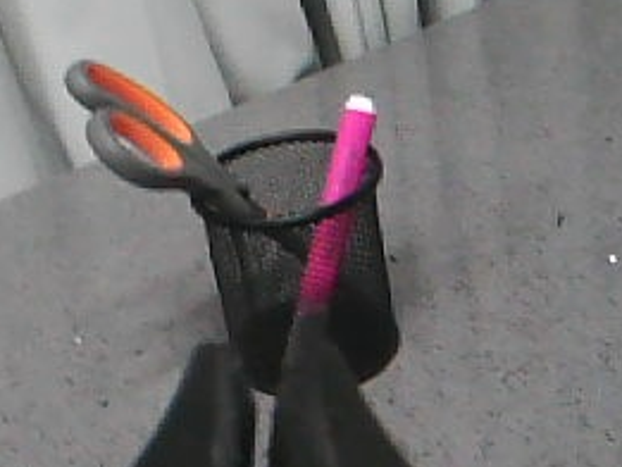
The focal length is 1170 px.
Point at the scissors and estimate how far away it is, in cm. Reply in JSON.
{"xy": [144, 139], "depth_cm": 50.0}
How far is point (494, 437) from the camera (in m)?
0.492
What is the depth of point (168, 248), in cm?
68.6
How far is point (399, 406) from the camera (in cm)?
52.2
